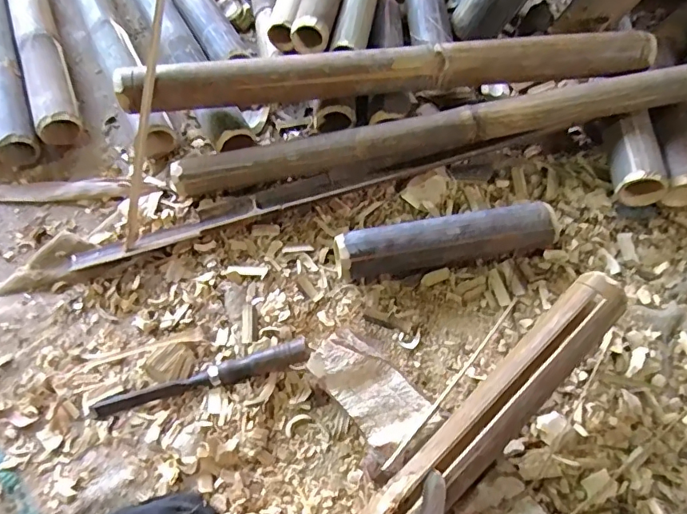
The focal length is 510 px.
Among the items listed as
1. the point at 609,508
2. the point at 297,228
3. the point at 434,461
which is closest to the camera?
the point at 434,461

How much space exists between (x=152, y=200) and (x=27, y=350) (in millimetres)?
224

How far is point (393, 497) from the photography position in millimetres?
439

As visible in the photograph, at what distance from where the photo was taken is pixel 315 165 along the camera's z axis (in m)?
0.64

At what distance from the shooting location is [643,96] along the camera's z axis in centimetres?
60.6

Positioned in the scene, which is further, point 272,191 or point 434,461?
point 272,191

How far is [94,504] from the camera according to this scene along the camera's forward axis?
1.654 feet

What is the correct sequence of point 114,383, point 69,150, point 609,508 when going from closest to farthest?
point 609,508
point 114,383
point 69,150

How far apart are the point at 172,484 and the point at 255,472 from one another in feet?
0.27

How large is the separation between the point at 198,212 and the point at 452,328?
1.119 feet

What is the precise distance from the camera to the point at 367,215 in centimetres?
64.8

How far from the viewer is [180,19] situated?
0.77 m

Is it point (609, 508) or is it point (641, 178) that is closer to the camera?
point (609, 508)

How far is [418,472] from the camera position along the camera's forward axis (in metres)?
0.44

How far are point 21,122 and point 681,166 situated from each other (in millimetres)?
844

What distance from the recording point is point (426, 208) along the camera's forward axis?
25.33 inches

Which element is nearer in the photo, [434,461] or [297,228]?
[434,461]

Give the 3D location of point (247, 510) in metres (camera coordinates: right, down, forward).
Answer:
(-0.095, 0.250, 0.499)

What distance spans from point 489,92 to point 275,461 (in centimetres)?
55.5

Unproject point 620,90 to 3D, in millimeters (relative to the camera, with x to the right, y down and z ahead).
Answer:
(330, -198, 602)

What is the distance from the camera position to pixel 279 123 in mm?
709

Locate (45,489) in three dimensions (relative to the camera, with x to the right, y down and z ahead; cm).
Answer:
(-29.9, 23.4, 50.7)

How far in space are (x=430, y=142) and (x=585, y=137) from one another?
0.777 feet
